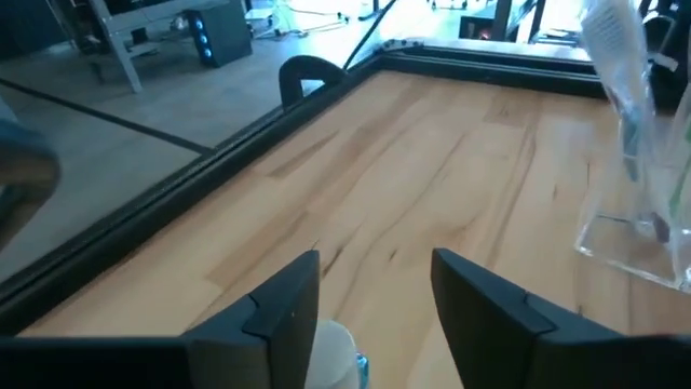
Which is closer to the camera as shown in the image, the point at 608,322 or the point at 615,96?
the point at 615,96

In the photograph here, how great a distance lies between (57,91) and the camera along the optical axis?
3.147 m

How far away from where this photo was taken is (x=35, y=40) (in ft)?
12.385

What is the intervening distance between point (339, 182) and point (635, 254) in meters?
0.227

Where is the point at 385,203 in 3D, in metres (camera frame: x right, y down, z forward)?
(0.032, 0.005, 0.295)

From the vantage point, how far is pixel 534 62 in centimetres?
47.4

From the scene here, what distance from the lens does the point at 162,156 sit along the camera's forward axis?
82.16 inches

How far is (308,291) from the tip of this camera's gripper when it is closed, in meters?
0.032

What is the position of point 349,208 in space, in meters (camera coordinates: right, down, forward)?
(0.001, 0.009, 0.294)

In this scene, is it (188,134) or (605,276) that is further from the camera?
(188,134)

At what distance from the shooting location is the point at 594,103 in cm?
40.3

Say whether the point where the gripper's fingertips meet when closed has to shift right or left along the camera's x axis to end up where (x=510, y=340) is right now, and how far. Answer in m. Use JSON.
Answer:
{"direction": "right", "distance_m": 0.020}

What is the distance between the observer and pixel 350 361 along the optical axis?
0.343 feet

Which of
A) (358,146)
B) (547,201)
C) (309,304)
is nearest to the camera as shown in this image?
(309,304)

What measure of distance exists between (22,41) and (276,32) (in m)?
2.699

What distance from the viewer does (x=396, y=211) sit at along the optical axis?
11.29 inches

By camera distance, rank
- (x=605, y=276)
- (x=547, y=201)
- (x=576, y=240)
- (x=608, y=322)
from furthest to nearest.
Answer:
1. (x=547, y=201)
2. (x=576, y=240)
3. (x=605, y=276)
4. (x=608, y=322)

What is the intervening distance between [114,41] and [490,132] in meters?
3.549

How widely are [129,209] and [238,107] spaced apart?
2.422 metres

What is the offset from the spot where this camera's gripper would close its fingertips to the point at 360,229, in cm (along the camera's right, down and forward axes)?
(-0.1, 0.6, 16.4)

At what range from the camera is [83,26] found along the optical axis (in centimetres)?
335.0

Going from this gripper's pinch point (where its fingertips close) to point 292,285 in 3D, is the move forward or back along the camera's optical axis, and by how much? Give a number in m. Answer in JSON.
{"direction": "back", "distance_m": 0.032}

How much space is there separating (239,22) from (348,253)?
11.921 feet

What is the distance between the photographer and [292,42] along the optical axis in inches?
144.23

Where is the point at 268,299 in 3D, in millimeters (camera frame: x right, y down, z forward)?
(-16, 21, 71)

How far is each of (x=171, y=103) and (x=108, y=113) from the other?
1.548ft

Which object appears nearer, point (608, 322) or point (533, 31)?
point (608, 322)
